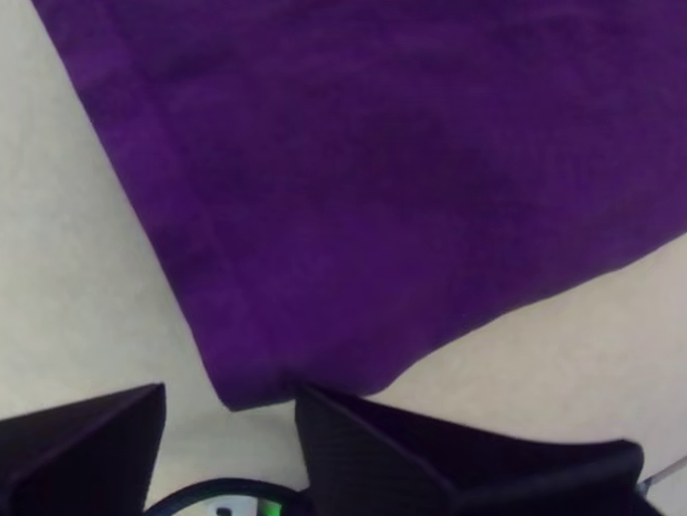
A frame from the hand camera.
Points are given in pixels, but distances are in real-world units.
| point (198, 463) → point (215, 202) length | 117 millimetres |
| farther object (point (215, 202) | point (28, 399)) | point (28, 399) |
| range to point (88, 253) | 121 millimetres |
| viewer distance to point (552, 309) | 151 millimetres |
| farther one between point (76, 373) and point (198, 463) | point (198, 463) |
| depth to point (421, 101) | 109 millimetres |
